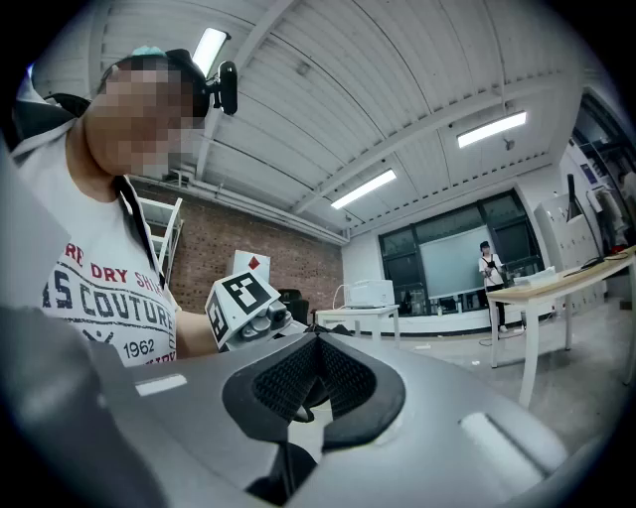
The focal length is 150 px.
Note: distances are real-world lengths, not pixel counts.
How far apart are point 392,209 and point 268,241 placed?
3.014 metres

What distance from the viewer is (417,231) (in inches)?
135.26

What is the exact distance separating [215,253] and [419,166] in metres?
3.847

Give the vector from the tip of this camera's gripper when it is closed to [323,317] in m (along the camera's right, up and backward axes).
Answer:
(0.060, -0.517, -1.274)

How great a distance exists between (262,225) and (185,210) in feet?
4.855

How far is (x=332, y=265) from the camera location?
4221mm

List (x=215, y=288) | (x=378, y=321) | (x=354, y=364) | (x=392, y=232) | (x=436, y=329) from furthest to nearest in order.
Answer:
1. (x=392, y=232)
2. (x=436, y=329)
3. (x=378, y=321)
4. (x=215, y=288)
5. (x=354, y=364)

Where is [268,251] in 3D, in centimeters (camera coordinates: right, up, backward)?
(-99.9, 12.3, -297.3)

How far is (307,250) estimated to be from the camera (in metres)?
3.707

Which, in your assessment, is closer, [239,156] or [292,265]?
[239,156]

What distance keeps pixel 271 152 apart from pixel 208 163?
1090 millimetres

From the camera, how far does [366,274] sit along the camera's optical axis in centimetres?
403.2

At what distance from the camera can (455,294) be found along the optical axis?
255.0 centimetres

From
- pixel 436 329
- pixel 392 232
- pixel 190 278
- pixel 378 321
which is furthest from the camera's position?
pixel 392 232

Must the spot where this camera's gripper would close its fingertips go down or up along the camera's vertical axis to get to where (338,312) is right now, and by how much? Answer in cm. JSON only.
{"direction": "down", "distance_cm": 45.6}

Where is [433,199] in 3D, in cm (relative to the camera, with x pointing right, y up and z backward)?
(261.6, 130.6, -278.0)

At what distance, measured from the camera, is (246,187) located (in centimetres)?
253.0

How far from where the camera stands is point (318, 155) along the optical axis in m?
2.043

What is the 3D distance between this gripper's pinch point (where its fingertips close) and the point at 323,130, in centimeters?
235.1

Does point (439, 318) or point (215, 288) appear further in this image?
point (439, 318)

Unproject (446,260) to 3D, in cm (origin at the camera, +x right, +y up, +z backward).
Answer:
(293.8, -6.5, -281.6)

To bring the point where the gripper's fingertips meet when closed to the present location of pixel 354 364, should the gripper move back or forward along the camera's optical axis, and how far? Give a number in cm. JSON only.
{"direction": "back", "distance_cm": 3.8}

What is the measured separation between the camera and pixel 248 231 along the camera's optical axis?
275.0 cm

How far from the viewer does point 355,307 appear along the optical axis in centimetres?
145.4

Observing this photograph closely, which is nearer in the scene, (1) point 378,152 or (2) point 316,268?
(1) point 378,152

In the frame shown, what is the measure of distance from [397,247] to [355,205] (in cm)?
163.8

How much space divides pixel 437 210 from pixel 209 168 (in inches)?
190.17
